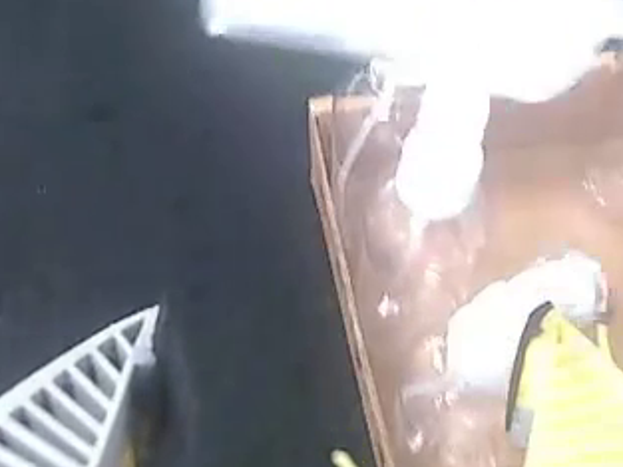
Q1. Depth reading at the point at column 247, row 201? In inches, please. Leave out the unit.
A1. 15.1

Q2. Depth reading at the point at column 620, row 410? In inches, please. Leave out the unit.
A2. 4.2

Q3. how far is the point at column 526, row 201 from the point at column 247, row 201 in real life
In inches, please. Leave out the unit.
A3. 4.5

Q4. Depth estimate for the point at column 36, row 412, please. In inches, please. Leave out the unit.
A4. 4.0

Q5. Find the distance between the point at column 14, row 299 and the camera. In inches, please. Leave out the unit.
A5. 14.4

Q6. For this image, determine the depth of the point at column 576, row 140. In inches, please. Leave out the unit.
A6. 15.2

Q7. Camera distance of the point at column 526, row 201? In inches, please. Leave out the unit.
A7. 14.9

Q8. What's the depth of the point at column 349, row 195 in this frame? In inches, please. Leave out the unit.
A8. 13.1

